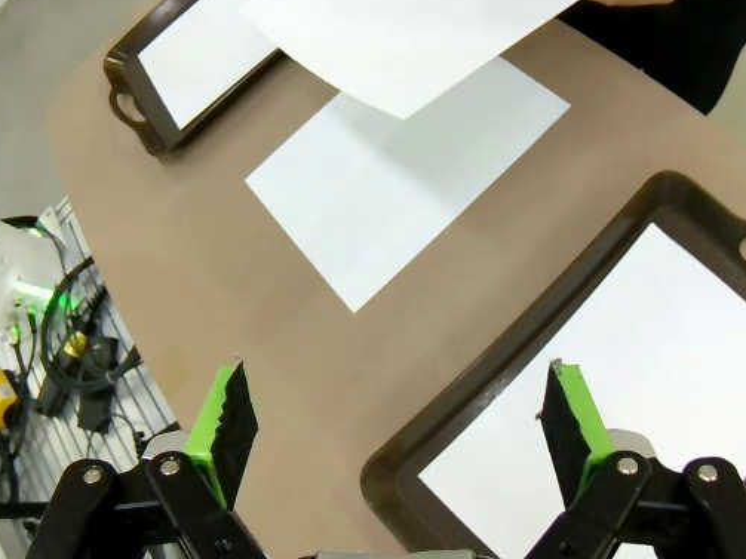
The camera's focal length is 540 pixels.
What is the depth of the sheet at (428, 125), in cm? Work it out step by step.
Real size ≈ 29.1 cm
Edge pixels: (298, 247), (499, 60)
Size in pixels = √((499 - 298)² + (247 - 60)²) = 275 px
Distance = focal length · real size / size in pixels = 540 · 29.1 / 275 = 57.1 cm
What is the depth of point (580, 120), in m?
0.502
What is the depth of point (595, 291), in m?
0.433
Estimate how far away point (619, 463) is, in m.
0.087
